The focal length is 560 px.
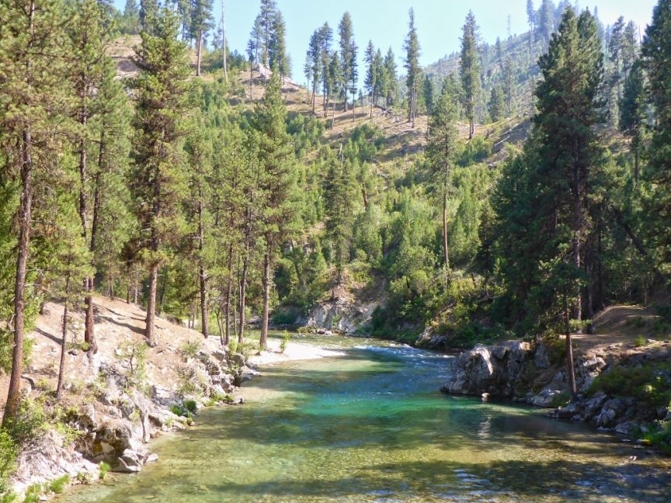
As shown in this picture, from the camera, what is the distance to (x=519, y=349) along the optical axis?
35919 mm

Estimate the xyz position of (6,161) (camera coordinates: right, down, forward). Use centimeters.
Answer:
(-1082, -298, 1939)

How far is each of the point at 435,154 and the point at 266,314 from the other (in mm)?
34346

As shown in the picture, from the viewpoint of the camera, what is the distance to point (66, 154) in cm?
2036

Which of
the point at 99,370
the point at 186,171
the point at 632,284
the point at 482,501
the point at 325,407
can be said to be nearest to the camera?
the point at 482,501

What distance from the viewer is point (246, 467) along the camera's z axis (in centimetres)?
1992

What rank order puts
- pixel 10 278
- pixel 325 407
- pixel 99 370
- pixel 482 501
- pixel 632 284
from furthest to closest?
1. pixel 632 284
2. pixel 325 407
3. pixel 99 370
4. pixel 10 278
5. pixel 482 501

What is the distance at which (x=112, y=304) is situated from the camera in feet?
134

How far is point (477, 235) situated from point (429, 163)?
1208 cm

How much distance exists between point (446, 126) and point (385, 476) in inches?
2363

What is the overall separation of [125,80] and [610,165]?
34986mm

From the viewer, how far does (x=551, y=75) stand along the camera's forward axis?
3717cm

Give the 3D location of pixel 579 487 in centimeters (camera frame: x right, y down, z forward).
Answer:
(788, 760, 1726)

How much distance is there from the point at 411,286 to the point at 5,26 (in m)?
58.7

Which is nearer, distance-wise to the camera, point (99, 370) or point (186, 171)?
point (99, 370)

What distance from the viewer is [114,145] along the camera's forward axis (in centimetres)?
3532

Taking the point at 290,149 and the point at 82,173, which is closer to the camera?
the point at 82,173

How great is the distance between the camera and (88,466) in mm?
18940

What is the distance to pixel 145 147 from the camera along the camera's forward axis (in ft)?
111

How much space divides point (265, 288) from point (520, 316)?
23.4m

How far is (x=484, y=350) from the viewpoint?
3614 centimetres

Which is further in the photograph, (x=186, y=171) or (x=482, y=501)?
(x=186, y=171)

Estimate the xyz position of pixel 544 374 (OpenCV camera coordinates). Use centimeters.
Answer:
(1320, 779, 3410)
